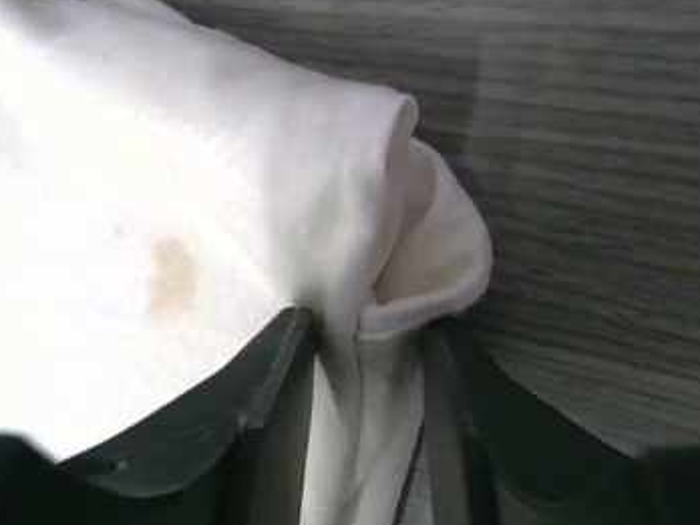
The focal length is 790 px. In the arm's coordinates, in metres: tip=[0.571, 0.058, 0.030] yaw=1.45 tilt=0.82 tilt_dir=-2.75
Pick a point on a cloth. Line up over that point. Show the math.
Cloth: pixel (21, 208)
Spot straight below the gripper: (364, 327)
Offset right in the picture ≈ -0.090 m
Offset up in the picture ≈ 0.016 m
Picture right, in the arm's axes = (cos(yaw), sin(yaw)) = (cos(1.45), sin(1.45)) = (0.121, 0.993)
Picture up, in the arm's axes = (-sin(yaw), cos(yaw)) = (-0.993, 0.121)
Move = offset right * picture right + offset up * picture up = -0.090 * (0.121, 0.993) + 0.016 * (-0.993, 0.121) = (-0.027, -0.087) m
Target = tip + move = (0.571, 0.058) + (-0.027, -0.087) = (0.544, -0.029) m
Distance to move = sqrt((-0.027)^2 + (-0.087)^2) = 0.091 m
Lined up before moving (within 0.02 m)? 0.091 >= 0.02, so no
